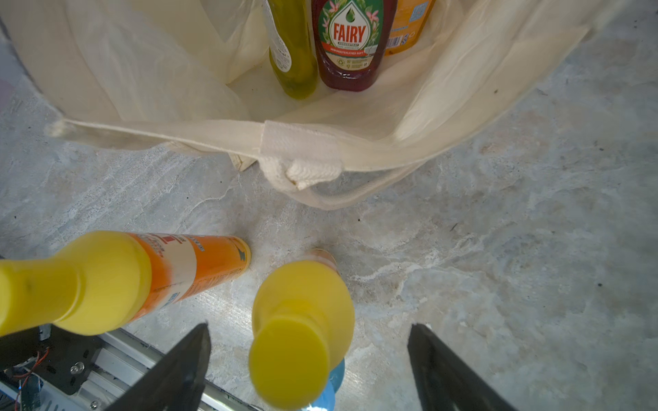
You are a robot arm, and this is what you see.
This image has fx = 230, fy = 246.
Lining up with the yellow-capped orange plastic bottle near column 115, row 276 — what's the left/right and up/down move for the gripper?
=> Jog 10.6 centimetres to the left and 0.2 centimetres up.
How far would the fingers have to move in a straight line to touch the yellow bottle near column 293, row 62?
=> The fingertips are 28.3 centimetres from the yellow bottle near column 293, row 62.
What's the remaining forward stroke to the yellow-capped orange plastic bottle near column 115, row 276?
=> About 3.0 centimetres, forward only.
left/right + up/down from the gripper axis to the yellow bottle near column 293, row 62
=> The sideways and vertical offset from the gripper's axis to the yellow bottle near column 293, row 62 is 2.8 centimetres to the left and 10.9 centimetres up.
